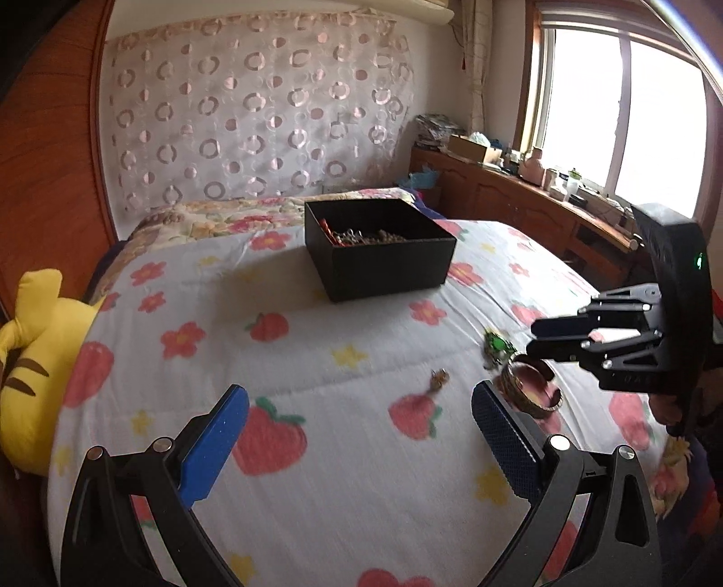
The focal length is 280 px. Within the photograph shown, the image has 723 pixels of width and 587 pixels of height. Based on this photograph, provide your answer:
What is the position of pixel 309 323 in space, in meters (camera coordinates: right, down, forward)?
(-0.043, 0.013, 0.233)

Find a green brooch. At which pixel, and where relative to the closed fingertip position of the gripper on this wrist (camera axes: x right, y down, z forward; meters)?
(496, 345), offset (0.120, -0.001, 0.093)

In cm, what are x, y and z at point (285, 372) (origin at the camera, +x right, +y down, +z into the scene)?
(-5.4, 4.7, 19.0)

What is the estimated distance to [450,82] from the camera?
67.27 inches

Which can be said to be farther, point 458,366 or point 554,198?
point 554,198

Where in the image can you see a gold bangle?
(532,389)

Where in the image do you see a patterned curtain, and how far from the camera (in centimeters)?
[257,117], 149.3 centimeters

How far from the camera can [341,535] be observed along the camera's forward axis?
0.354 feet

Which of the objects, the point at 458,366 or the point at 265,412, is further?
the point at 458,366

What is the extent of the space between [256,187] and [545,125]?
220.3cm

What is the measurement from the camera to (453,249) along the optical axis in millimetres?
264

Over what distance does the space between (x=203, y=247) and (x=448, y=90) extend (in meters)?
2.478

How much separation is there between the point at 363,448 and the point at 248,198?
209.5cm

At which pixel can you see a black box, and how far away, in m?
(378, 252), 0.235 m

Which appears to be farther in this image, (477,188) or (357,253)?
(477,188)

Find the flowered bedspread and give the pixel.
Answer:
(280, 342)

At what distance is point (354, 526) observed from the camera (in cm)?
11.3

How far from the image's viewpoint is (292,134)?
5.487ft

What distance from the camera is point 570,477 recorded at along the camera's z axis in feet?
0.145

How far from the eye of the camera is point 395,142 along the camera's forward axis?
6.400 feet

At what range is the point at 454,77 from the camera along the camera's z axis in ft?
5.503

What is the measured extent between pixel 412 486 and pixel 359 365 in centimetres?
9.6

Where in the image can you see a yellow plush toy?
(31, 362)
